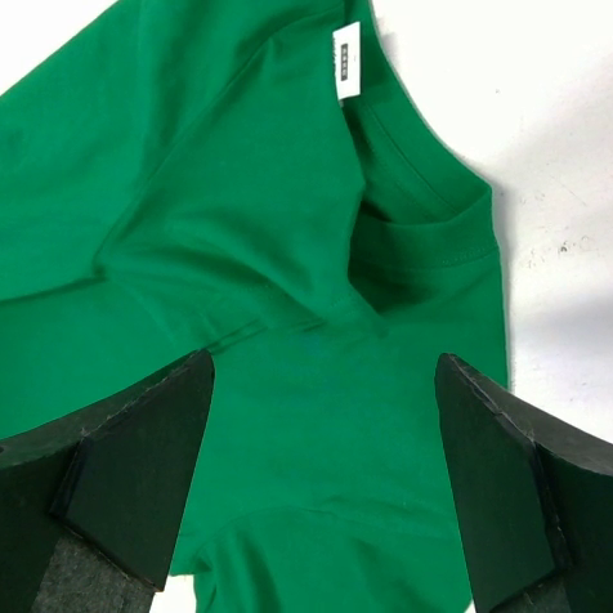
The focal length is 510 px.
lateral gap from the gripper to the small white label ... Right 0.8 cm
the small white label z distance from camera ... 22.4 cm
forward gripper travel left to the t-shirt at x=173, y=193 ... 14.2 cm
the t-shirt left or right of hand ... Left
